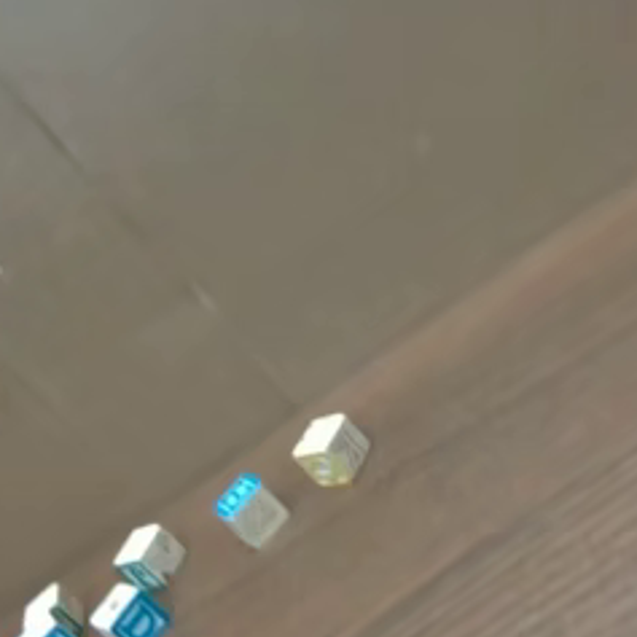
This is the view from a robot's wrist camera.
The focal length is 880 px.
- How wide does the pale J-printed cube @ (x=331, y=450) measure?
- 3.9 cm.
